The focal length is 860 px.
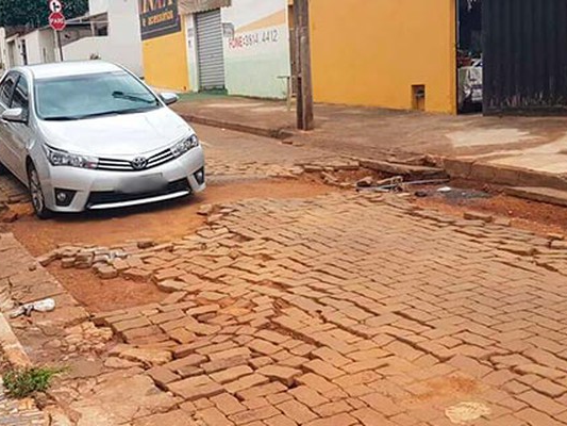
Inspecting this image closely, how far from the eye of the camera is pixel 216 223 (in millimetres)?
8195

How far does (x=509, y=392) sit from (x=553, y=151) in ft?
21.9

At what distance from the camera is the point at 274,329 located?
528 centimetres

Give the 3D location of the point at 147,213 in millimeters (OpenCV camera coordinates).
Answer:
(-1408, 6, 8879)

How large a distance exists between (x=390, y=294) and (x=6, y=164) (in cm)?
665

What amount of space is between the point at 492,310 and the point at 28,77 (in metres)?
6.86

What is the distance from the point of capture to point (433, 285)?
593 centimetres

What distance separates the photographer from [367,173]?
10.9 metres

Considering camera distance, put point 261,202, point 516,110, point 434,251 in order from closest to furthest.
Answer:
point 434,251 → point 261,202 → point 516,110

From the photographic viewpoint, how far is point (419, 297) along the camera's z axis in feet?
18.7

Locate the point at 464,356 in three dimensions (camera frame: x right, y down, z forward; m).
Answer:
(0.98, 0.77, 4.66)

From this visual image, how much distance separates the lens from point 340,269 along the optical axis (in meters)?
6.43

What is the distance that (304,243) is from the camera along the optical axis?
7277 mm

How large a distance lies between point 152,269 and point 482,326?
9.05ft

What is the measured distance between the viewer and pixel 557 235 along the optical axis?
7.26 meters

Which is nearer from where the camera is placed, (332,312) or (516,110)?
(332,312)

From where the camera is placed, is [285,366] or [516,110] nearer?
[285,366]

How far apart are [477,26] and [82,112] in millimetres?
8574

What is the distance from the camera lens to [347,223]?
800 centimetres

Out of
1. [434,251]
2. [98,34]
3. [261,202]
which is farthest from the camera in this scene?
[98,34]

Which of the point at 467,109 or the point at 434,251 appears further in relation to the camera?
the point at 467,109

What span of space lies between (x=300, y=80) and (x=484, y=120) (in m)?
3.09

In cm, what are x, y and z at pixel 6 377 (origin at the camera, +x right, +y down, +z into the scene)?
(-150, 89, 464)
